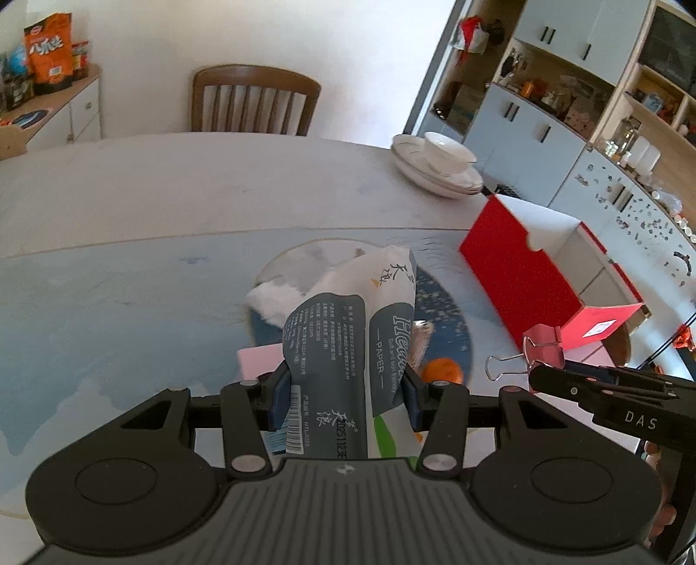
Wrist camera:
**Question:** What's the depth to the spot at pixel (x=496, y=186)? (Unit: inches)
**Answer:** It's 90 in away.

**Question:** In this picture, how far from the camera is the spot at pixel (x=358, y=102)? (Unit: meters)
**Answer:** Its depth is about 1.20 m.

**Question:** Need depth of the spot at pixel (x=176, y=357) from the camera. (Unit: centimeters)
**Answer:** Depth: 25 cm.

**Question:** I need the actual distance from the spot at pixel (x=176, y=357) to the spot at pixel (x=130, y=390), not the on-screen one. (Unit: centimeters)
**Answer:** My estimate is 5 cm.

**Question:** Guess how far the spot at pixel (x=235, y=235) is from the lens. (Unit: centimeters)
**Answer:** Approximately 37 cm.

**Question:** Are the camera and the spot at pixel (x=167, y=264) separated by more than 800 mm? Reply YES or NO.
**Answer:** NO

